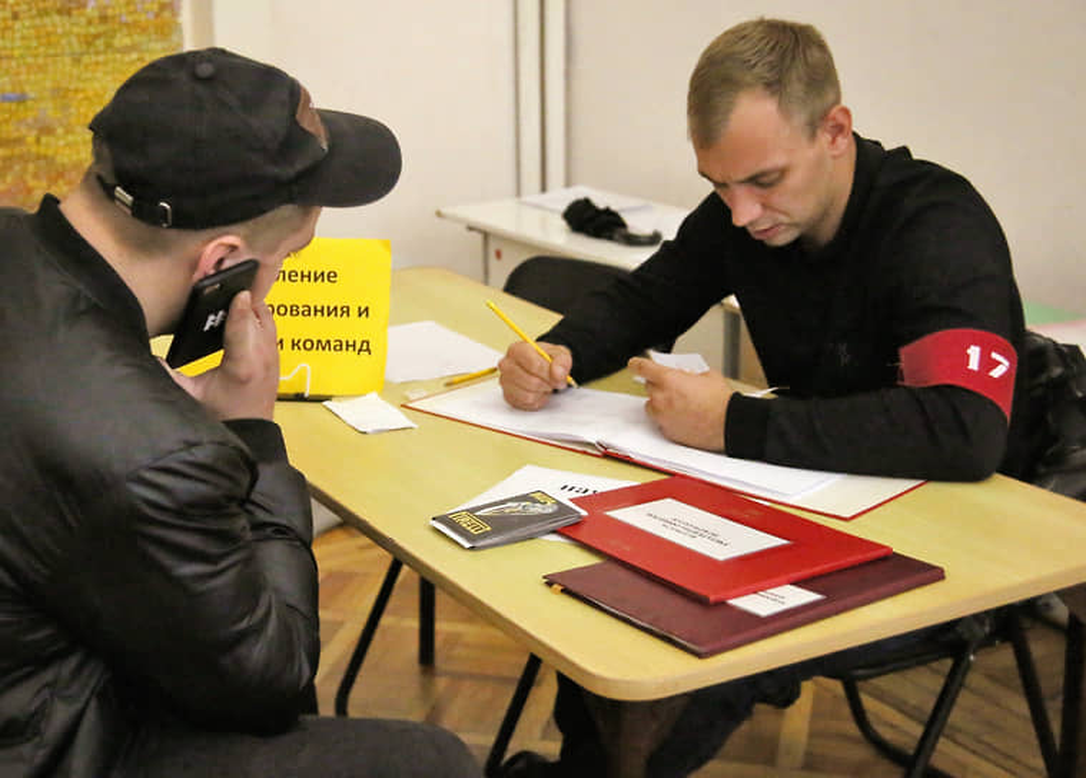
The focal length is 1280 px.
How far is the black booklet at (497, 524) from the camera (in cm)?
156.0
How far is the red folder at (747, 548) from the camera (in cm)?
147.0
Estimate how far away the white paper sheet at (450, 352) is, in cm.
232.4
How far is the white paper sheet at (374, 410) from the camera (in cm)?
201.8
